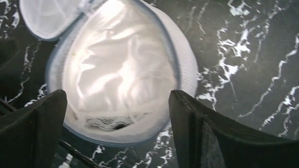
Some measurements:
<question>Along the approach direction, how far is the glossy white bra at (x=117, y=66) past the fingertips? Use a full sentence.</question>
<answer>In the gripper's forward direction, the gap from the tips to the glossy white bra at (x=117, y=66) measures 10.3 centimetres.</answer>
